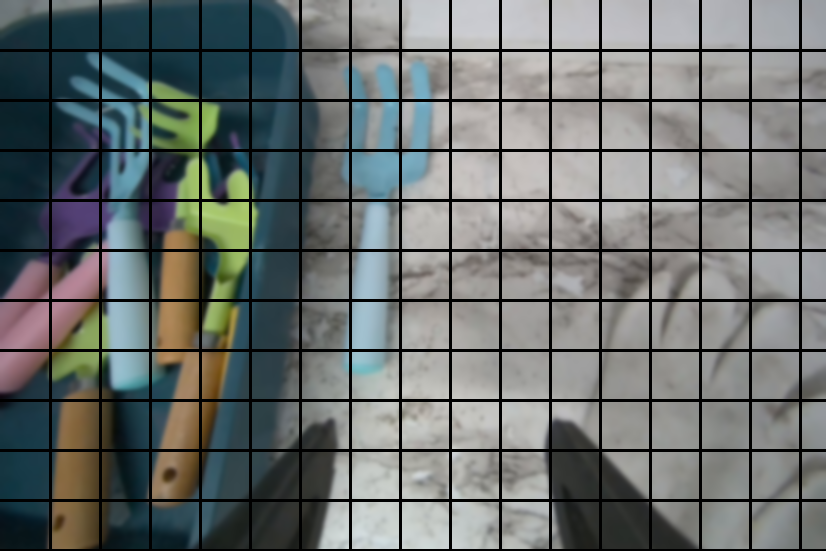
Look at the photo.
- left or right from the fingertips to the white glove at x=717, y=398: Right.
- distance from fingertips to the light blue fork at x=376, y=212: 15.0 centimetres.
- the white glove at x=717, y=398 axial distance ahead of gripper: 6.6 centimetres.
